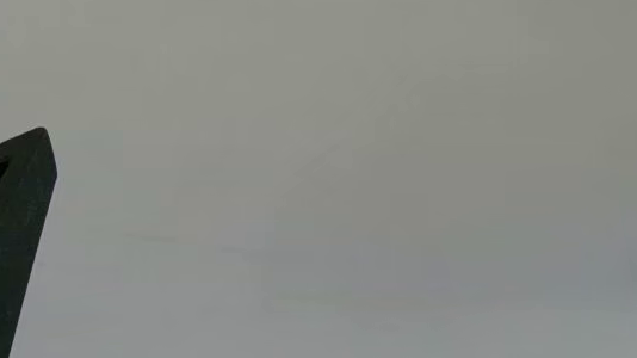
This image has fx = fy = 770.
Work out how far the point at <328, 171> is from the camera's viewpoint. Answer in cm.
44.1cm
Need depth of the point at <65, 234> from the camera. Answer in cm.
39.7cm
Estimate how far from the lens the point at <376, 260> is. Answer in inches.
15.5in
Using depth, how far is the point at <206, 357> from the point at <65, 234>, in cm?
10.9cm
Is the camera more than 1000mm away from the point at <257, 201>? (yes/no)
no
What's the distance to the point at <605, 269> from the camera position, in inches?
15.7in
